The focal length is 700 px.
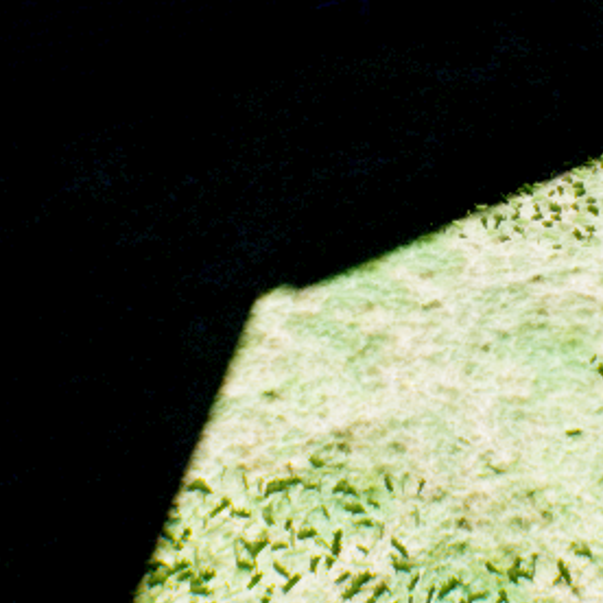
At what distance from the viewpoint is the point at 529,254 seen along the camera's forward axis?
4561 mm

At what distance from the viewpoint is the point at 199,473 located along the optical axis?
388 cm

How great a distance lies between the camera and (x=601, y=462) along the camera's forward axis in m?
3.56

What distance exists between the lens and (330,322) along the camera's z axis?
439 centimetres

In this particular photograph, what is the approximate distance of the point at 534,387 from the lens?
3894 mm

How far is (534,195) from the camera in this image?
16.2 feet

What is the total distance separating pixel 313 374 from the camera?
13.7 feet

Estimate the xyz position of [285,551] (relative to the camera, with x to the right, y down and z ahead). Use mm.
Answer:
(-28, 1093, 3553)

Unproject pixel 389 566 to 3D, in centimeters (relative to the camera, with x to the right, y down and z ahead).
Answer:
(44, 116, 343)

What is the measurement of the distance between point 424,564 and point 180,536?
1.14 meters

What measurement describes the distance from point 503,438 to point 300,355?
1.25 meters

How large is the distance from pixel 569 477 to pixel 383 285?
1619 mm

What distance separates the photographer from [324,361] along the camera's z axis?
4.21 m

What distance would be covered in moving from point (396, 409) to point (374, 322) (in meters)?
0.62

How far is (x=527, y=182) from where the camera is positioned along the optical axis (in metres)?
5.05

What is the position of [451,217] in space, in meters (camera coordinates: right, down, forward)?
(1.08, -0.60, 4.88)
